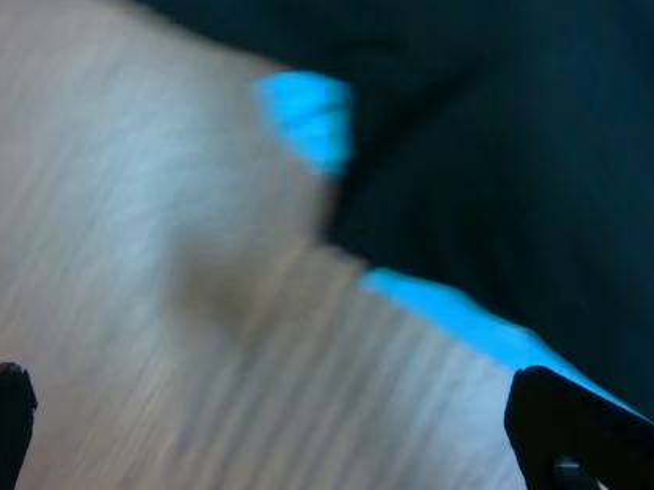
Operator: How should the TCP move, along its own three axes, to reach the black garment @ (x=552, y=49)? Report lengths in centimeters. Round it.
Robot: 10 centimeters to the right; 5 centimeters up; 12 centimeters forward
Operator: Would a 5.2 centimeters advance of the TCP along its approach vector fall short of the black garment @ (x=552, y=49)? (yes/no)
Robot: Yes
